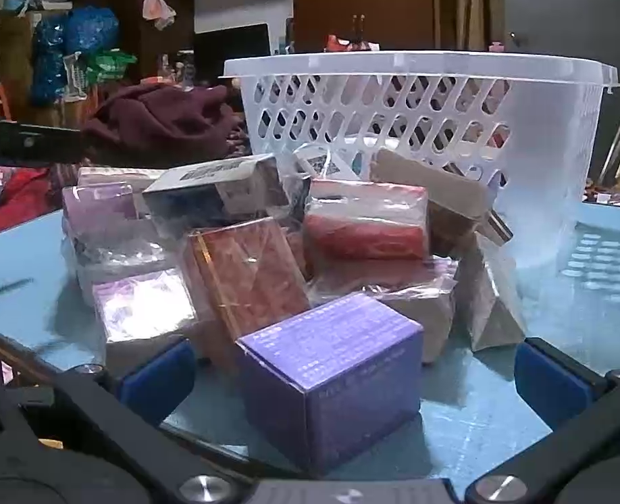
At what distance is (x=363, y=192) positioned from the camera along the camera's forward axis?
0.23m

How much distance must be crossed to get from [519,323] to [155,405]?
162 mm

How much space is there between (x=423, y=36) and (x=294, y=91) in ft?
7.34

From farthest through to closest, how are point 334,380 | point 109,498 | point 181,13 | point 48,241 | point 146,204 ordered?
point 181,13, point 48,241, point 146,204, point 334,380, point 109,498

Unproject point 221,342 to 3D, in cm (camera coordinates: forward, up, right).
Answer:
(18.9, -3.5, -3.4)

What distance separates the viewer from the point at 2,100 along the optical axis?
121.60 inches

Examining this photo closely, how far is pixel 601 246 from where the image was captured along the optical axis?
0.32 m

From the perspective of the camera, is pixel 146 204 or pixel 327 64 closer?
pixel 146 204

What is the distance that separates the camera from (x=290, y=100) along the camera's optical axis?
34.5 cm

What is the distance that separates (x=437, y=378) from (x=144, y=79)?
3.37 meters

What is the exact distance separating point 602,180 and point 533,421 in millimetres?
1852

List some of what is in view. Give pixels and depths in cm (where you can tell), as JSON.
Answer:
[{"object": "red pack", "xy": [366, 219], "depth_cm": 21.8}, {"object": "clear plastic basket", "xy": [423, 122]}, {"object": "red-brown box", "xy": [247, 278], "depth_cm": 19.5}, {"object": "purple box", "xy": [333, 371], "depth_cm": 14.6}]

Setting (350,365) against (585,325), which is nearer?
(350,365)

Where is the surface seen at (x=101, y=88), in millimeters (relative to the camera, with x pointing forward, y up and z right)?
(2933, 1025, -1363)

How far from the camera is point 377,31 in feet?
7.79

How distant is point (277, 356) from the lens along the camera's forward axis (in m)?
0.16

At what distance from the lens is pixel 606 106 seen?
89.80 inches

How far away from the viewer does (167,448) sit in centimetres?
6.8
